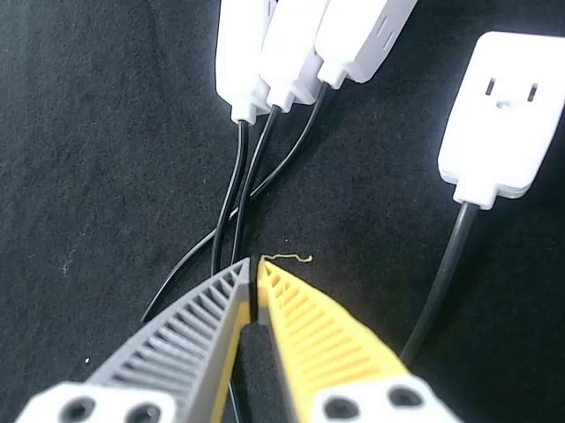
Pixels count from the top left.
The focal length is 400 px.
Query: Which of these is closer to the viewer: point (x=293, y=297) or point (x=485, y=231)?
Result: Point (x=293, y=297).
Query: Point (x=107, y=151) or point (x=380, y=331), which one's closer?
Result: Point (x=380, y=331).
Query: I want to know how far point (x=383, y=42) is from the camera.
Result: 162 mm.
Query: Give the depth of point (x=49, y=408) relative to the camera.
Result: 70 mm.
